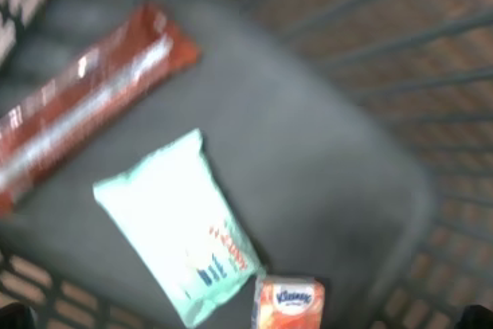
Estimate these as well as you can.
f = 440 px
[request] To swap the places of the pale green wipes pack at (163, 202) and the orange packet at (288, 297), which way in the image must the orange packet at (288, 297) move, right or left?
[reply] left
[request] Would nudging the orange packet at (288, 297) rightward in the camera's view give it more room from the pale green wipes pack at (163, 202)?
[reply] yes
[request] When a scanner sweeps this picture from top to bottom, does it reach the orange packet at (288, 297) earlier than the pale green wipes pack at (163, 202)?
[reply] no
